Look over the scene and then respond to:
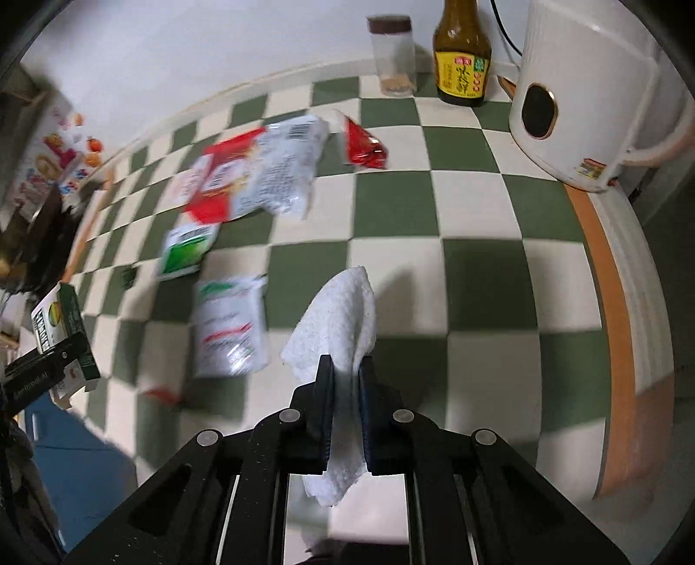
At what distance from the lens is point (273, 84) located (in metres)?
0.35

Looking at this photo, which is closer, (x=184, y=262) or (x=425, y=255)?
(x=425, y=255)

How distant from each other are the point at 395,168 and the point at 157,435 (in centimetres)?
36.7

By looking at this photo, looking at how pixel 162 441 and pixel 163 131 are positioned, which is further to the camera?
pixel 163 131

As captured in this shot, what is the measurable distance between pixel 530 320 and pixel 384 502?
17.2cm

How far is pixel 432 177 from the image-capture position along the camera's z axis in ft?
0.77

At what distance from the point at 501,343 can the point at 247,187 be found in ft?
0.97

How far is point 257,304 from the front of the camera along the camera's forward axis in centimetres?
22.2

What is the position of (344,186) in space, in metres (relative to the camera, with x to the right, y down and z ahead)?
(-0.002, -0.105, 0.252)

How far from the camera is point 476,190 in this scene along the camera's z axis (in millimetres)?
221

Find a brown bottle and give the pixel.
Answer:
[461, 56]

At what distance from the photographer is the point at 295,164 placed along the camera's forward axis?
10.19 inches

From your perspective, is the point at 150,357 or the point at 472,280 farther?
the point at 150,357

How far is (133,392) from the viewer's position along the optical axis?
221 millimetres

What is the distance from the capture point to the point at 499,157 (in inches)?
9.04

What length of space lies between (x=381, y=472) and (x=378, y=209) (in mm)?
212

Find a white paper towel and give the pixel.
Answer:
[339,313]

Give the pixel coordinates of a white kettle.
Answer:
(577, 95)

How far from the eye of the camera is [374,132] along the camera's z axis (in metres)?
0.28

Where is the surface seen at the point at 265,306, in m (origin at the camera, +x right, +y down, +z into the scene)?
(-0.068, 0.011, 0.221)
